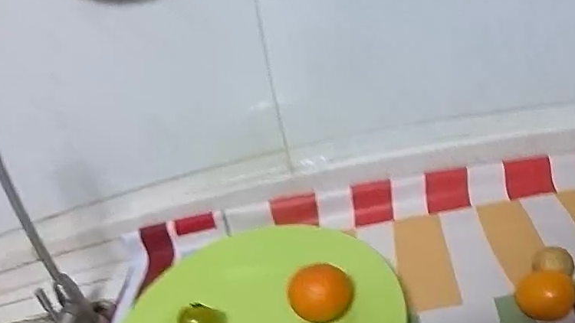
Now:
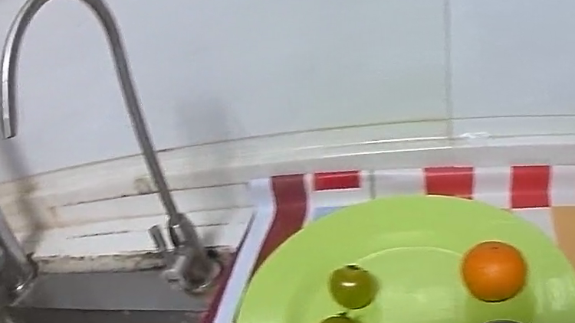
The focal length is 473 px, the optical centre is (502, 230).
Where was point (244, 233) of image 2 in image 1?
[123, 286]
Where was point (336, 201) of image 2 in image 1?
[194, 244]
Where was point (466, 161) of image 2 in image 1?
[308, 188]
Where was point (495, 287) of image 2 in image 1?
[318, 308]
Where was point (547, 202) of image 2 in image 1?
[390, 216]
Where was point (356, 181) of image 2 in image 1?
[212, 222]
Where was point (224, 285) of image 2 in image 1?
out of view
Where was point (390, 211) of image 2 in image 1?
[237, 247]
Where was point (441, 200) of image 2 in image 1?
[282, 229]
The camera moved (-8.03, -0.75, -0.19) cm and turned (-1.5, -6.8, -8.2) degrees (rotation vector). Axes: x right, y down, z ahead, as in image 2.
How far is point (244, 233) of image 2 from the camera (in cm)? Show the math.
In image 1: (123, 286)
Lens distortion: too large to triangulate
Depth ≈ 35.4 cm
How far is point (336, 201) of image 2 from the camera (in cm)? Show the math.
In image 1: (194, 244)
Lens distortion: too large to triangulate
Depth ≈ 38.0 cm
